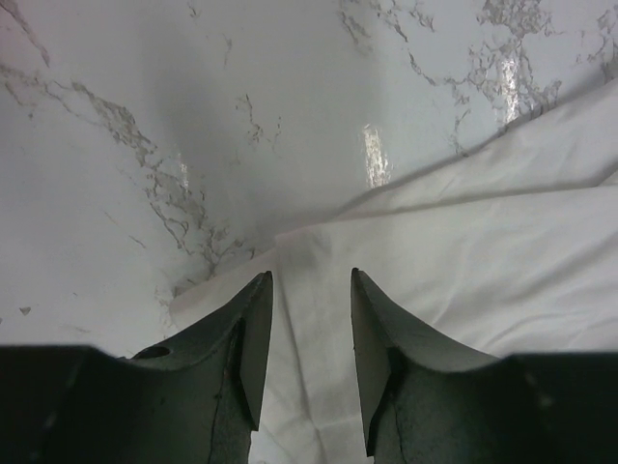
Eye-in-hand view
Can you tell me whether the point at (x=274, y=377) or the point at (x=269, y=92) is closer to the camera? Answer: the point at (x=269, y=92)
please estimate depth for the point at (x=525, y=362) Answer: 33 mm
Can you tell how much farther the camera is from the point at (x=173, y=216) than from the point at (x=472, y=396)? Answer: 114 mm
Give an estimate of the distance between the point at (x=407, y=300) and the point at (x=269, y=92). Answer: 121 mm
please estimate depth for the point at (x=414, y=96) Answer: 160 mm
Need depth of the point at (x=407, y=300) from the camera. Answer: 196 mm
